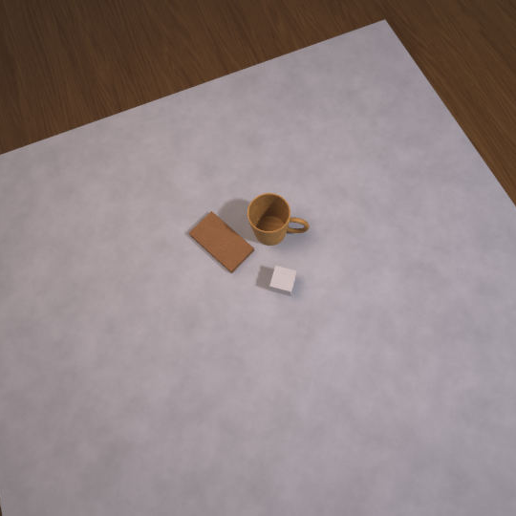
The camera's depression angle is 72°.
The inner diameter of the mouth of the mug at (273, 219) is 0.080 m.
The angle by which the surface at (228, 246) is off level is 0°.
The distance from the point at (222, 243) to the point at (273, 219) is 0.126 m.
